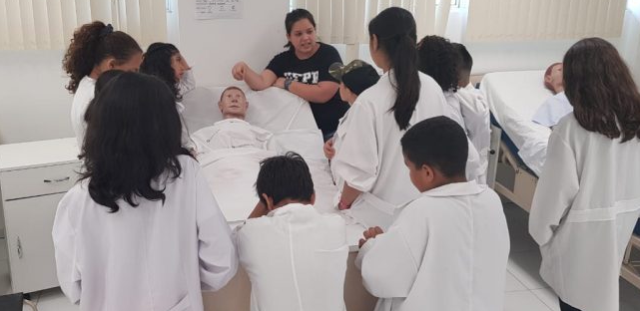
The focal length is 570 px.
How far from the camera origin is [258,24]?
3.55 metres

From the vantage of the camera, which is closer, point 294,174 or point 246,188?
point 294,174

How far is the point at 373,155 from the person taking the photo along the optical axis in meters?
2.02

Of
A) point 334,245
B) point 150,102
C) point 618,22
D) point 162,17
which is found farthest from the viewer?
point 618,22

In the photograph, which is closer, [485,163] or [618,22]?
[485,163]

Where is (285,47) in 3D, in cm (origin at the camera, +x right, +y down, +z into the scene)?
(-22, -68, 355)

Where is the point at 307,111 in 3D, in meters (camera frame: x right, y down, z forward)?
(-0.08, -0.27, 3.39)

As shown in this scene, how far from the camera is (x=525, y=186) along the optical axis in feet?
10.8

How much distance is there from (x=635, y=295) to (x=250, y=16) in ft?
8.76

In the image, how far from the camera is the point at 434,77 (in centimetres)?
244

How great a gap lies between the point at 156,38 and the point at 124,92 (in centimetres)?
230

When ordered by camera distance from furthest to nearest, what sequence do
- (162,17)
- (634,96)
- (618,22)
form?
(618,22) > (162,17) > (634,96)

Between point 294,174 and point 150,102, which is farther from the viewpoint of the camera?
point 294,174

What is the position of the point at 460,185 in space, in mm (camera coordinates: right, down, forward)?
(373, 81, 1526)

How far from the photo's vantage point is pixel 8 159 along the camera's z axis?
9.16 ft

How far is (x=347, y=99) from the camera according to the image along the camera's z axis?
2.30 meters

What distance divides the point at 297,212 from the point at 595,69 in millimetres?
1178

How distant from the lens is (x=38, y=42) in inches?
127

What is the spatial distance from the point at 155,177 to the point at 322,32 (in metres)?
2.59

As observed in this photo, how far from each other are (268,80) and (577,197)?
1951 mm

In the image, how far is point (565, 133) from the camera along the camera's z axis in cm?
204

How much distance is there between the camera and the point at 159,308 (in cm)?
151

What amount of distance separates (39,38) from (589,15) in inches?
149
